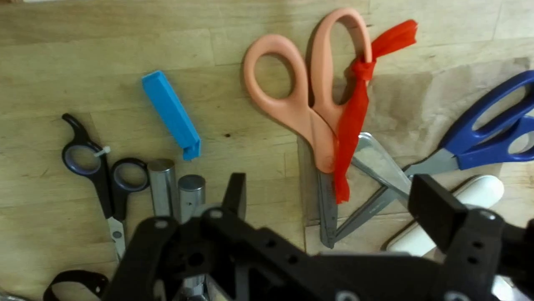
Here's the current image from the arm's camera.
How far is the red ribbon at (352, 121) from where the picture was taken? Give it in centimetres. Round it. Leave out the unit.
21
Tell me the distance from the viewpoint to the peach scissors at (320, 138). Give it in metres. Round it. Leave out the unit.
0.22
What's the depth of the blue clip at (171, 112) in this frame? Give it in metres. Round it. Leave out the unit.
0.20
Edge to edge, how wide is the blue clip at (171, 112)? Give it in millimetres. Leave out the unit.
17
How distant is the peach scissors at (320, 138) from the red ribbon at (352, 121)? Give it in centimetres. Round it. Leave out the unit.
3
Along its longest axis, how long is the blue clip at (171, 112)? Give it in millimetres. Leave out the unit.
63
